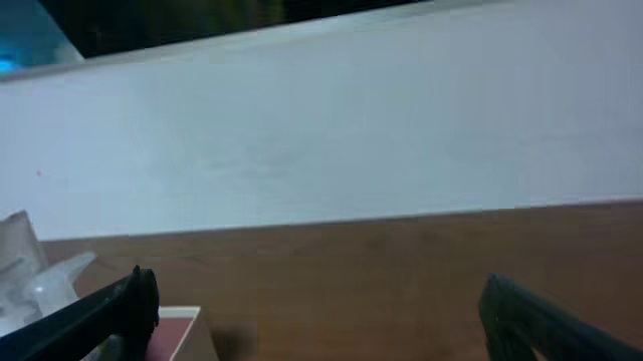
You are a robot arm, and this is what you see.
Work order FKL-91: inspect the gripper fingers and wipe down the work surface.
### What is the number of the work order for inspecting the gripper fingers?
The work order number is FKL-91.

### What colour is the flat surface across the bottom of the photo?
The surface is brown.

### 39 cm — is the pale wall at (332, 130) closer than that to the camera? Write 1 for yes and 0 for no.
0

### Can you tell how far the spot at pixel (71, 28) is from the camera?
66.0 cm.

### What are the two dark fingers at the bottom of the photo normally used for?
Gripping and holding objects

### Could you estimate how far the spot at pixel (454, 83) is from the camera?
53.2 cm.

### Less than 100 cm between the lens and the spot at pixel (429, 169)? Write 1 for yes and 0 for no.
1

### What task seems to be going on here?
The gripper seems to be open near some items at the left, but the exact task isn't clear.

